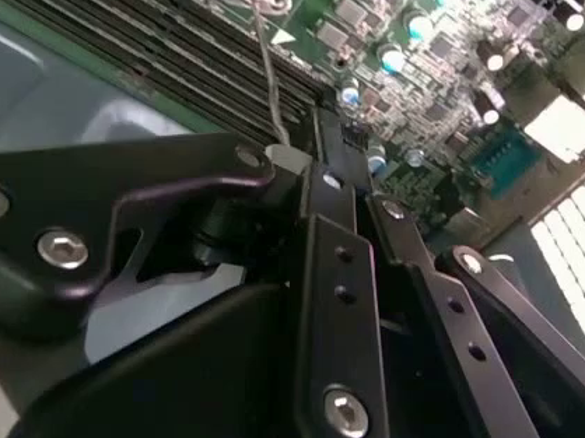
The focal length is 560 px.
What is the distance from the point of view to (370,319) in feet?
0.271

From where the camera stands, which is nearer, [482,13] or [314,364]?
[314,364]

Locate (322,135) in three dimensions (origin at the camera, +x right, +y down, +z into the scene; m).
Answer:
(0.008, -0.022, 0.145)

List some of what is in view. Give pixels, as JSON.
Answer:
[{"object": "thin wire locking lever", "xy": [273, 91]}]

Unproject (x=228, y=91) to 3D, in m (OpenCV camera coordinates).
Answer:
(-0.024, -0.049, 0.209)

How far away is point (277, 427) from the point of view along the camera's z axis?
0.066 meters

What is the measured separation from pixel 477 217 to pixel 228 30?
0.387ft

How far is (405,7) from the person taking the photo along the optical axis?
189mm

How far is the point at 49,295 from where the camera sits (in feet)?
0.217

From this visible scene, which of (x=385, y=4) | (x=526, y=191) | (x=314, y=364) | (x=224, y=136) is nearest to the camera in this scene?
(x=314, y=364)

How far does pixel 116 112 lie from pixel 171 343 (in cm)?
15.5

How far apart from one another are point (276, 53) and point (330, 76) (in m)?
0.022

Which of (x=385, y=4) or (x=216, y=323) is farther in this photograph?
(x=385, y=4)

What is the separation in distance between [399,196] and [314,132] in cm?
10.2

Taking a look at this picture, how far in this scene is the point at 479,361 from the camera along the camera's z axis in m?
0.084

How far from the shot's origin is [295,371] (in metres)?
0.069

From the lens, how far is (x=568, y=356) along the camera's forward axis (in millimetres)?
102

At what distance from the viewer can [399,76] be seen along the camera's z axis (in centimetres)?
20.6
